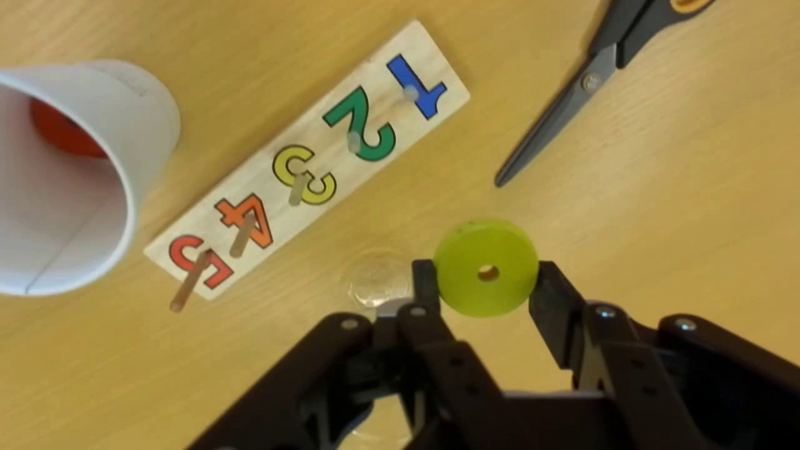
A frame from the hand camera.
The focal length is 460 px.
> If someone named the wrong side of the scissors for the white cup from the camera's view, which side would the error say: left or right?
right
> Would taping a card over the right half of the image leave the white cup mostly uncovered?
yes
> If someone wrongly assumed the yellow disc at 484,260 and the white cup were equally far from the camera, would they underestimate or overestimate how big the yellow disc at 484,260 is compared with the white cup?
overestimate
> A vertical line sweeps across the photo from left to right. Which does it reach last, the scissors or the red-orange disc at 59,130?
the scissors
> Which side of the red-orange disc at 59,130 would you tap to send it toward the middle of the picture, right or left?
left
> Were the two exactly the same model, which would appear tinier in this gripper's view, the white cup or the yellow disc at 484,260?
the white cup
